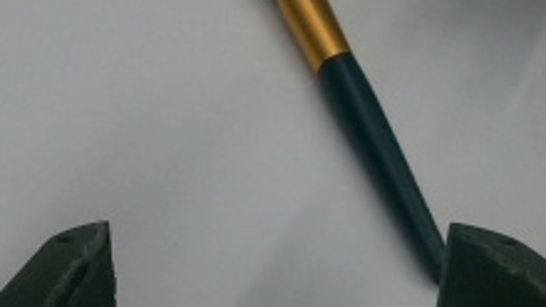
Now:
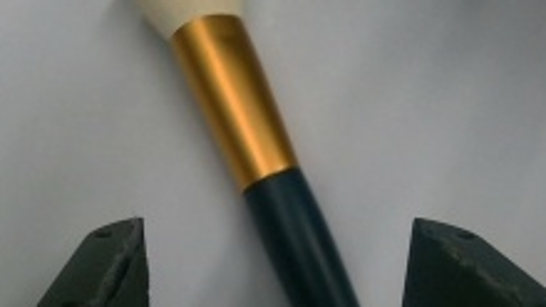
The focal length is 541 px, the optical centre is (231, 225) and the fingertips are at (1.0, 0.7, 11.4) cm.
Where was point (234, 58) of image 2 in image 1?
out of view
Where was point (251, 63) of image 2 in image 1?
[324, 1]
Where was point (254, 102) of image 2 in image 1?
[324, 17]
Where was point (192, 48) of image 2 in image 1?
out of view
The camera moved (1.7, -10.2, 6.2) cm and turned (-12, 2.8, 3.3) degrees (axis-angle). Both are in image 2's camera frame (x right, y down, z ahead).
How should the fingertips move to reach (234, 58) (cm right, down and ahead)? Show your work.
In image 1: out of view, so can't triangulate
Depth by eye ≈ 14.4 cm
Right of the camera = (x - centre x) × depth / focal length = (234 - 231) × 14.4 / 541 = 0.1 cm
Down from the camera = (y - centre y) × depth / focal length = (58 - 225) × 14.4 / 541 = -4.4 cm
From the fingertips = (right, down, depth) - fingertips = (0.1, -4.4, 14.4) - (1.0, 0.7, 11.4) = (-0.9, -5.1, 3.0) cm
Would closing now pinch that exact spot? no
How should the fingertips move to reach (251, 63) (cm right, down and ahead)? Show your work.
In image 1: (324, 1)
Lens distortion: small
Corrected for the turn = (324, 1) rotated by (12, -2.8, -3.3) degrees = (288, -149)
Shift in y = -149 - 63 = -212 px
Pixels from centre = -149 - 225 = -374 px
Depth = (focal length × move down - pixels from centre × move ahead) / shift = (541 × (-10.2) - (-374) × 6.2) / (-212) = (-5518.2 - (-2318.8)) / (-212) = -3199.4 / (-212) = 15.1 cm
Right of the camera = (x - centre x) × depth / focal length = (251 - 231) × 15.1 / 541 = 0.6 cm
Down from the camera = (y - centre y) × depth / focal length = (63 - 225) × 15.1 / 541 = -4.5 cm
From the fingertips = (right, down, depth) - fingertips = (0.6, -4.5, 15.1) - (1.0, 0.7, 11.4) = (-0.4, -5.2, 3.7) cm
Would closing now pinch that exact spot? no
